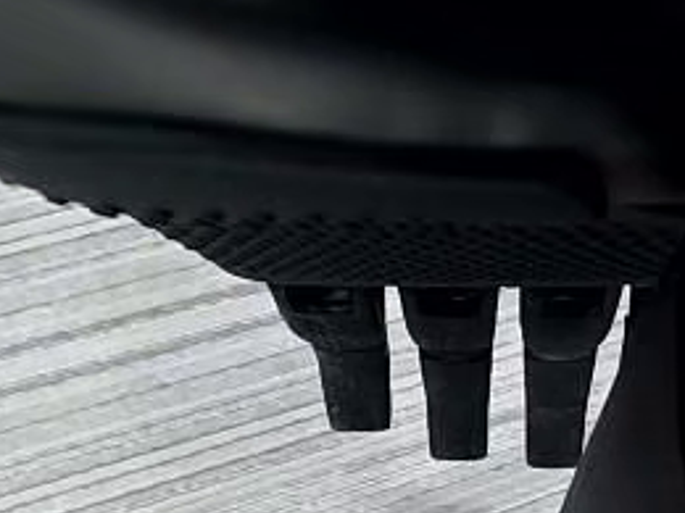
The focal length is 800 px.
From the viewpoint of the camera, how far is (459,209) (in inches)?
2.52

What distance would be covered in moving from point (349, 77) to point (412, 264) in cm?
2.8

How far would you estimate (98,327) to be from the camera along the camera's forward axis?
637 mm

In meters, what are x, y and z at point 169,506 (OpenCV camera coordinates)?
(-0.121, 0.177, 0.576)

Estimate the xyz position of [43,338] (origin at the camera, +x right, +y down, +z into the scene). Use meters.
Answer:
(-0.210, 0.064, 0.636)

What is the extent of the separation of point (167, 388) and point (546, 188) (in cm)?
58.1

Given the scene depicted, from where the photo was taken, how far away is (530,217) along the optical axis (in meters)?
0.063

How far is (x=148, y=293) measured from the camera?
2.112 ft

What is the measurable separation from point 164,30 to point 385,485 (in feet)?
1.779

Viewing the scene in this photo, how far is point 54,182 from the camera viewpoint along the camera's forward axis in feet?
0.232

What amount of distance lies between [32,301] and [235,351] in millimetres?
148

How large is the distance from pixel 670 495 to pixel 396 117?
1.27 inches

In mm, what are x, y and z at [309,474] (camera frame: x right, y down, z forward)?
(-26, 158, 576)

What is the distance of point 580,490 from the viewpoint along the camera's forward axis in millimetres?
61

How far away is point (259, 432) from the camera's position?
1.942 ft

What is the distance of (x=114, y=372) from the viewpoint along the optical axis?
621mm

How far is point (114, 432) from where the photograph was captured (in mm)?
602

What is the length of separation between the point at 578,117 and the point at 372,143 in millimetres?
14
